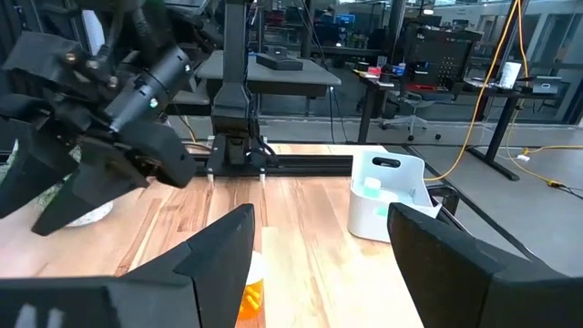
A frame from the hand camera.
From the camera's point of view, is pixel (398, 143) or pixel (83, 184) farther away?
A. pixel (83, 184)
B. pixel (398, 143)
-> B
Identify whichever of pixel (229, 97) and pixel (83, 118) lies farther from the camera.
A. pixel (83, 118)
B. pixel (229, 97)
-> B
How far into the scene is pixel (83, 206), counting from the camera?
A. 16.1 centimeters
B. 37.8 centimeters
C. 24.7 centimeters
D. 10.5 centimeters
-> C
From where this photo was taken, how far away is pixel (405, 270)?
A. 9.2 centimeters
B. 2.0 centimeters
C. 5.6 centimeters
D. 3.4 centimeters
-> A
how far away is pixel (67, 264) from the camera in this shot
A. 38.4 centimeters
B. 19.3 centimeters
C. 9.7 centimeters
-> A
